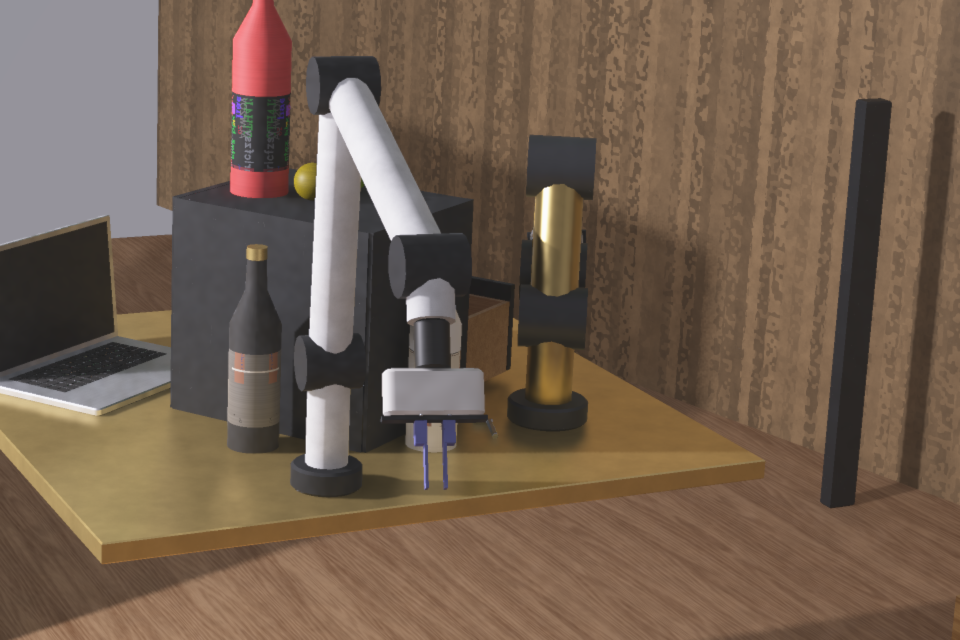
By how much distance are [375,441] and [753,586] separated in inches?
81.59

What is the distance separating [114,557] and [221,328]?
1.830 ft

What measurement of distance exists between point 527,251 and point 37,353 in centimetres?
80.2

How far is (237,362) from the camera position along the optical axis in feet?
11.176

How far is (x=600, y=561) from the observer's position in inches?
215.04

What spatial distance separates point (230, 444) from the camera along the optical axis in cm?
344.9

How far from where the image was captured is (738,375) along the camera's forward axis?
6.503m

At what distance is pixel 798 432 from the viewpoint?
635.5 cm

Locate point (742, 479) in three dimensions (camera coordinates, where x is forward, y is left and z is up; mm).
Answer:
(3506, -390, -237)

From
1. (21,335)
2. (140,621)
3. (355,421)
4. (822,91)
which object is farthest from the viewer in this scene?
(822,91)

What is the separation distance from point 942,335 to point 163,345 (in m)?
2.597

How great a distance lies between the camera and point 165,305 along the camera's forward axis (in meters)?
7.419

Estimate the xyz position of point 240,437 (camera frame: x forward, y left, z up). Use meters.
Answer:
(3.433, 0.348, -0.171)

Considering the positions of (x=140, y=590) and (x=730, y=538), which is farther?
(x=730, y=538)

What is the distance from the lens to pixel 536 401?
3616 millimetres

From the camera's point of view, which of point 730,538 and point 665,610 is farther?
point 730,538

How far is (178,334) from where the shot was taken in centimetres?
358.6
